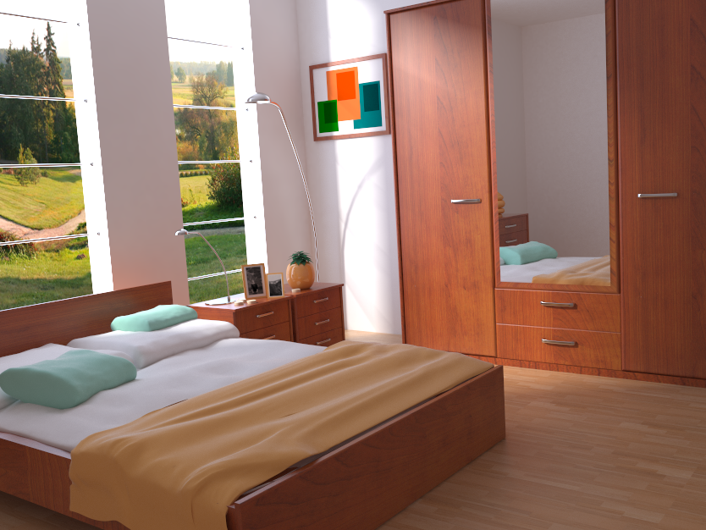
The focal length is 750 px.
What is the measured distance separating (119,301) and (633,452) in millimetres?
2535

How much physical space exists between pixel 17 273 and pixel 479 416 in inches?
170

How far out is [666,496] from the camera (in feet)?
7.74

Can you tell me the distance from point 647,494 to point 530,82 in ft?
7.11

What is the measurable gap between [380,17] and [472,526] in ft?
11.5

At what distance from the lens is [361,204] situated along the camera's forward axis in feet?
16.7

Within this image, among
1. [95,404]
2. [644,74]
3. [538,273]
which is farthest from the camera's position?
[538,273]

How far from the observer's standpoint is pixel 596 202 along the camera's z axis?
3.64 m

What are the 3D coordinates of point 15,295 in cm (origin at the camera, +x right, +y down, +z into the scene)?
(-257, 23, 582)

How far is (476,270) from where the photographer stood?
4.10 metres

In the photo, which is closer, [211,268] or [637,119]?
[637,119]

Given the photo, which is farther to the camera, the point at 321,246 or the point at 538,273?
the point at 321,246

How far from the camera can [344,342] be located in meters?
3.34

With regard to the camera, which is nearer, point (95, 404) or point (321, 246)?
point (95, 404)

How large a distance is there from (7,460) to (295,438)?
103cm

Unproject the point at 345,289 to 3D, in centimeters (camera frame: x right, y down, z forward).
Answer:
(-5, 17, 527)

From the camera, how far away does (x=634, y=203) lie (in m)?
3.54

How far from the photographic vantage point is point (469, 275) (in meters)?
4.13

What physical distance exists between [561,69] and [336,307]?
1888 mm

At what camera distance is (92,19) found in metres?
3.98

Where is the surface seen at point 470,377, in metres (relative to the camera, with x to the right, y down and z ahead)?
(0.44, 0.42, 2.79)

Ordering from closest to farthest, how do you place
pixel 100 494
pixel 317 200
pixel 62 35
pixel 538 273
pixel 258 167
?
pixel 100 494, pixel 538 273, pixel 258 167, pixel 317 200, pixel 62 35

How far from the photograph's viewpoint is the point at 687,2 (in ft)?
10.8
